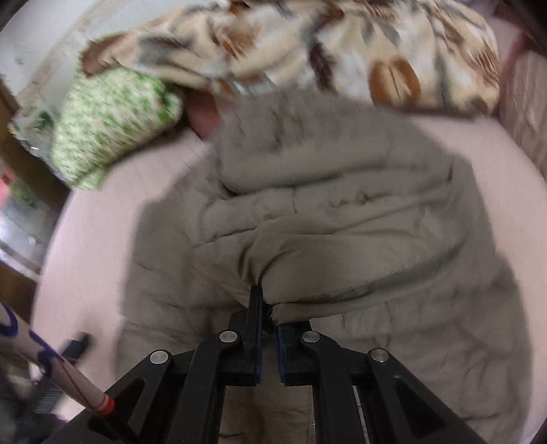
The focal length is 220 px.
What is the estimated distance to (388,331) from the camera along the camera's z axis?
165 millimetres

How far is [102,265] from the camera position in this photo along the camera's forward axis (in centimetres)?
33.3

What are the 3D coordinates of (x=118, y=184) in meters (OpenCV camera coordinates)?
(-0.389, -0.100, 0.458)

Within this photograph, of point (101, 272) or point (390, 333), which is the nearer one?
point (390, 333)

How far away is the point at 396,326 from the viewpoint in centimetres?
16.3

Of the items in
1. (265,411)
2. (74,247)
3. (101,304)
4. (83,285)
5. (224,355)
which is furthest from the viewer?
(74,247)

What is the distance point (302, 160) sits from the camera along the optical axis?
0.199 metres

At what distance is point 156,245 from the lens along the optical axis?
228 mm

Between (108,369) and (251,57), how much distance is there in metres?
0.609

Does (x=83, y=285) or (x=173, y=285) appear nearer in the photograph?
(x=173, y=285)

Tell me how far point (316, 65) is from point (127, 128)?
1.345 feet

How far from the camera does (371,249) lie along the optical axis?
13.5 cm

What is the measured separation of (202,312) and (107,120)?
1.504ft

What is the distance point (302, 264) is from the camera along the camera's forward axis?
138 millimetres

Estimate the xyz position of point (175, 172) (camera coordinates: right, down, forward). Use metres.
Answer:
(-0.206, -0.108, 0.434)

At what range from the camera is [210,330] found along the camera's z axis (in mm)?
192

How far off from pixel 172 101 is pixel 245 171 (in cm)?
32.5

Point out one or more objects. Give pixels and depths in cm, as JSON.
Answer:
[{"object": "jacket", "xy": [340, 245], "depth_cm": 13.9}]
